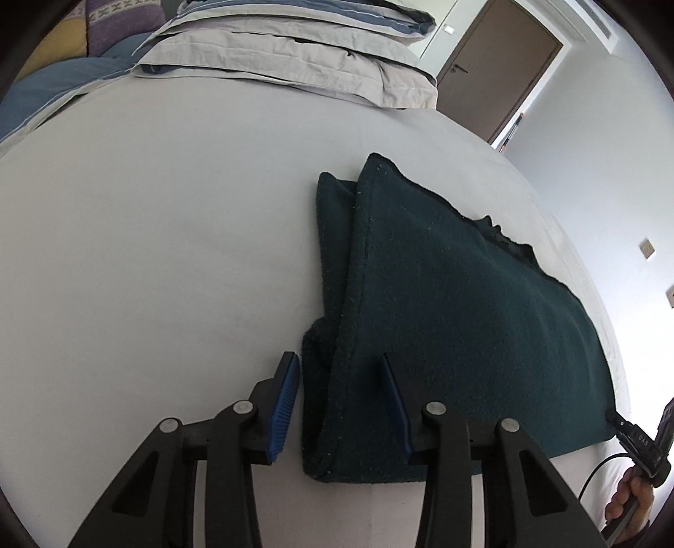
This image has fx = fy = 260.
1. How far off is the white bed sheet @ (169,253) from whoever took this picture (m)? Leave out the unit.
0.124
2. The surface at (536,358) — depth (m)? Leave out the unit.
0.169
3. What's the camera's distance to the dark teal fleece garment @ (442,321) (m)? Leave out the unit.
0.151
